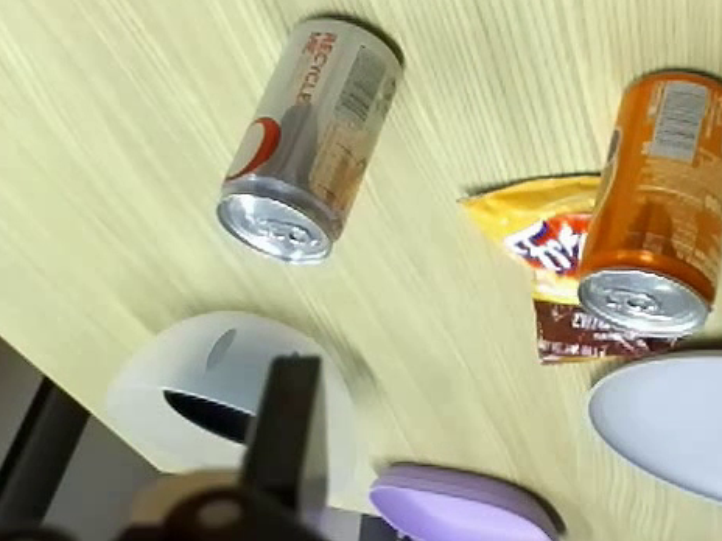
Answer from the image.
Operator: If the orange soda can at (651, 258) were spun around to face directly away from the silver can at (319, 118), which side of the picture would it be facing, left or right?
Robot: right
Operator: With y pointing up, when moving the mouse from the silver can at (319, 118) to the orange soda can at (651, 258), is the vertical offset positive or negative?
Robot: negative
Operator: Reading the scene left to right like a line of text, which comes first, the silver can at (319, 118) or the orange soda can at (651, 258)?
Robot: the silver can
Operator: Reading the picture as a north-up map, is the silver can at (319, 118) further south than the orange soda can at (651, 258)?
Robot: no
